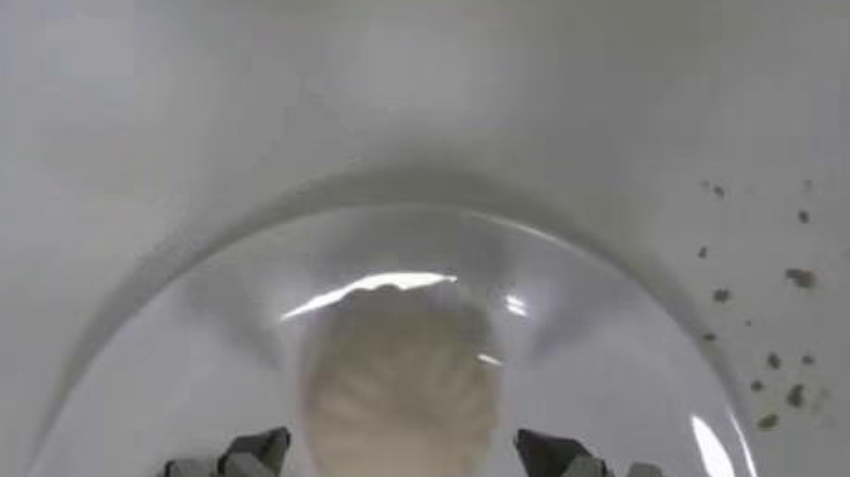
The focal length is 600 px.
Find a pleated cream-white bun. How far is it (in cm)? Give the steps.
Position in the image: (401, 391)
Edges: (306, 388), (498, 397)
Apparent size = sqrt((498 - 306)^2 + (397 - 388)^2) = 192 px
True size ≈ 8.3 cm
Depth = focal length * true size / apparent size = 600 * 8.3 / 192 = 25.9 cm
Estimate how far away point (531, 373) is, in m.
0.260
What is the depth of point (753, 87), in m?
0.274
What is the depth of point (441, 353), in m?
0.258
